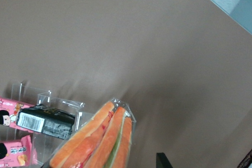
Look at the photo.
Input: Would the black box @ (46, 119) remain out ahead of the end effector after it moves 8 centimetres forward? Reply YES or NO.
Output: NO
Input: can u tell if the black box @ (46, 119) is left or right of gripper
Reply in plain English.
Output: In the photo, the black box @ (46, 119) is found to the left of the gripper.
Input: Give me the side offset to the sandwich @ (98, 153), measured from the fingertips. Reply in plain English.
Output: To line the gripper up with the sandwich @ (98, 153), it needs to move 0.8 centimetres left.
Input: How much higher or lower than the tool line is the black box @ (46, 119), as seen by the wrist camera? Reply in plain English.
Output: Relative to where the jaws point in the wrist view, the black box @ (46, 119) is 1.8 centimetres up.
